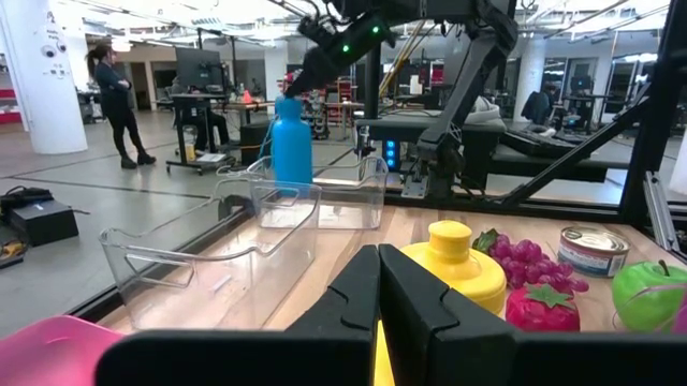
(1) Suppose the green apple gets carried past the red strawberry located at (540, 309) to its far side. Would it go right or left across the image?
Solution: left
(2) Which horizontal direction in the camera image points from the red strawberry located at (540, 309) toward the green apple: left or right?
Solution: right
